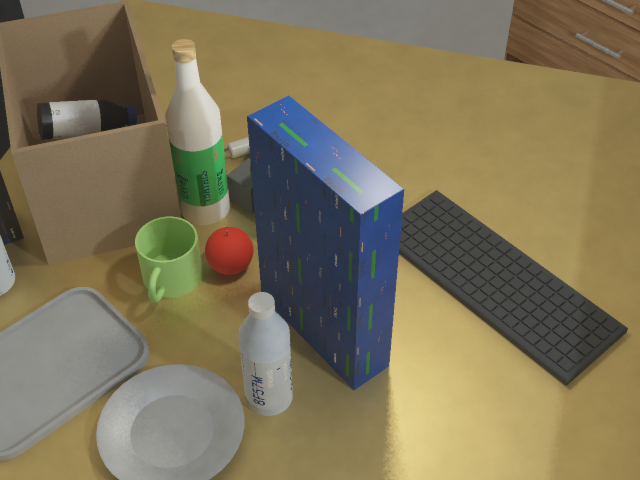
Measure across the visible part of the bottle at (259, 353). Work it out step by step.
Actual size ≈ 6.0 cm
Edges: (240, 355), (290, 352)
Size in pixels = √((290 - 240)² + (355 - 352)²) = 50 px
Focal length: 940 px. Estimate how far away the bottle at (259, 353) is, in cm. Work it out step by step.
Distance from the camera = focal length · actual size / size in pixels = 940 · 6.0 / 50 = 112.8 cm
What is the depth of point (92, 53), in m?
1.482
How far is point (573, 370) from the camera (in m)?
1.226
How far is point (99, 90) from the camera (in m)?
1.536
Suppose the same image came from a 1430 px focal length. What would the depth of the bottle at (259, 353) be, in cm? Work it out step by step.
Distance from the camera = focal length · actual size / size in pixels = 1430 · 6.0 / 50 = 171.6 cm
